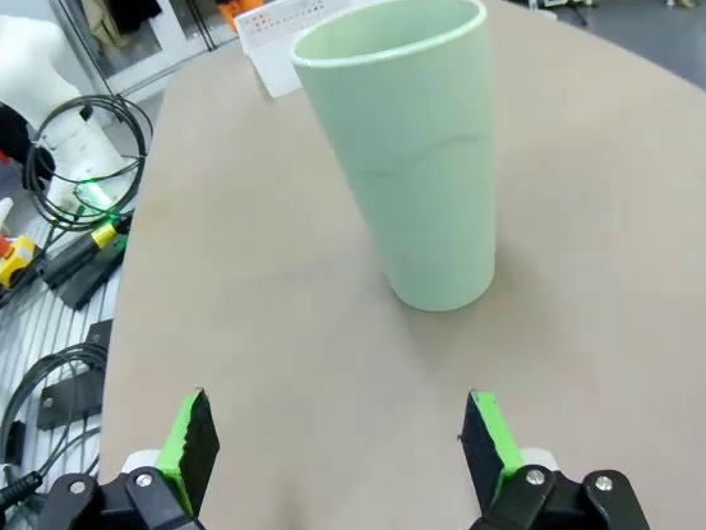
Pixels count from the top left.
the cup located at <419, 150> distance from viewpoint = 179mm
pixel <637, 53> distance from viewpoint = 2084mm
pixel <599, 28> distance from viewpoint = 2392mm
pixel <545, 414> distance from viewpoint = 202mm
